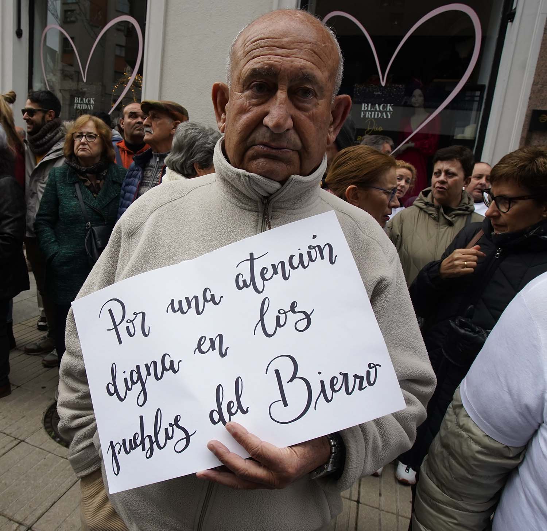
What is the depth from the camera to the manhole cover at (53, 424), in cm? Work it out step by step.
Edge pixels: (53, 402), (67, 448)
True size across the line of sight ≈ 32.7 cm
Size in the image = √((67 - 53)² + (448 - 402)²) = 48 px
Focal length ≈ 410 px
Depth = focal length × true size / size in the image = 410 × 32.7 / 48 = 279.3 cm
